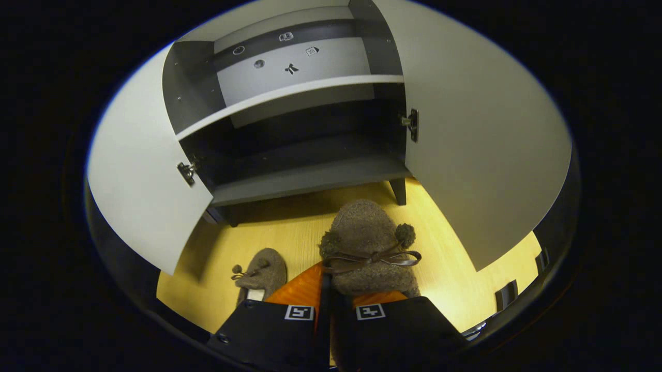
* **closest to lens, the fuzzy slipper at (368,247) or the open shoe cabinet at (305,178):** The fuzzy slipper
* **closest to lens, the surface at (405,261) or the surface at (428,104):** The surface at (405,261)
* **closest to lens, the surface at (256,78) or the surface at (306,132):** The surface at (256,78)
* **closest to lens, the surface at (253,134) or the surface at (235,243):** The surface at (235,243)
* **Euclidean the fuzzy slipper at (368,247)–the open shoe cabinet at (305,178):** 24.8cm
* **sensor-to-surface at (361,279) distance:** 9.7cm
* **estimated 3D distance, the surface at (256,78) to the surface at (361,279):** 61.7cm
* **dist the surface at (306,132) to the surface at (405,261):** 55.9cm
